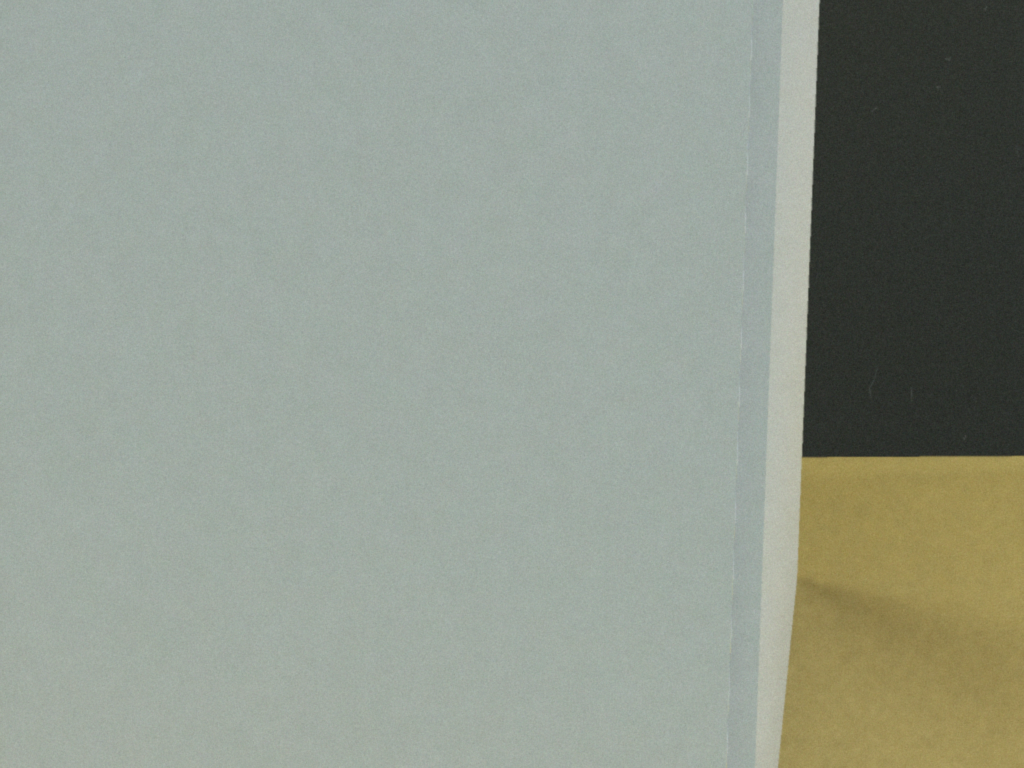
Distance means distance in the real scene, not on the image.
### How far is point [464, 306] away from point [209, 180]?
Close to 47 mm.

### What's the depth to point [209, 180]?
I'd estimate 691 mm.

### Let me know the depth of point [783, 397].
Roughly 804 mm.

### Measure how far point [753, 18] and point [130, 643] are from each other.
They're about 151 mm apart.

### Tell me the distance from the viewpoint to point [464, 306].
The depth is 692 mm.

